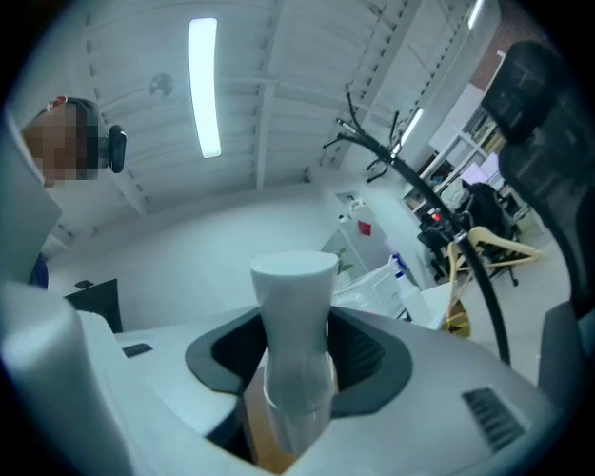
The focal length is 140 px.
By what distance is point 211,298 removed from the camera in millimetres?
1156

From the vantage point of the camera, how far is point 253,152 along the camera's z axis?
1619mm

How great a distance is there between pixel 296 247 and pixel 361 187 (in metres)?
1.57

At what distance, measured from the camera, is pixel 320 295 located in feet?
0.24

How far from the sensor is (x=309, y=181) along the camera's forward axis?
7.630ft

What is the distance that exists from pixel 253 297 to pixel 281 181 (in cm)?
172.2

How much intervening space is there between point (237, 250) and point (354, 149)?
2545mm

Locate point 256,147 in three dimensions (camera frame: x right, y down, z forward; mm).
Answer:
(-484, -1071, 1482)

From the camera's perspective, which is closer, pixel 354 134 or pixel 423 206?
pixel 354 134

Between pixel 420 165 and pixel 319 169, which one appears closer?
pixel 319 169

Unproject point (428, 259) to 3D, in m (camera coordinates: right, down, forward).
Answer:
(2.224, 0.372, 1.903)

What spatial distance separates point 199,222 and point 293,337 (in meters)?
1.85

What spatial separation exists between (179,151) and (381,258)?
7.619 feet

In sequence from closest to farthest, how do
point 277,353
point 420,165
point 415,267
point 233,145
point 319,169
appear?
point 277,353, point 233,145, point 415,267, point 319,169, point 420,165

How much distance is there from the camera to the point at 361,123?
161.3cm

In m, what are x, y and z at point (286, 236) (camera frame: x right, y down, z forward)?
(-0.134, -0.017, 1.675)

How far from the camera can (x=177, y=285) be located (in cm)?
111.3

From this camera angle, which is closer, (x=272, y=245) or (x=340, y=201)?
(x=272, y=245)

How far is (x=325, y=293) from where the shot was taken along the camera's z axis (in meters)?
0.07

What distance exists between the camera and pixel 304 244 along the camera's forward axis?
1.68m

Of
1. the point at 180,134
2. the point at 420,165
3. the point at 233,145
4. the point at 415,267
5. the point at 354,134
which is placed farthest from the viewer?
the point at 420,165

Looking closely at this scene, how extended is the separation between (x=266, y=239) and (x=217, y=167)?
111.2 cm

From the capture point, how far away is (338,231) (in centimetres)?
128.2
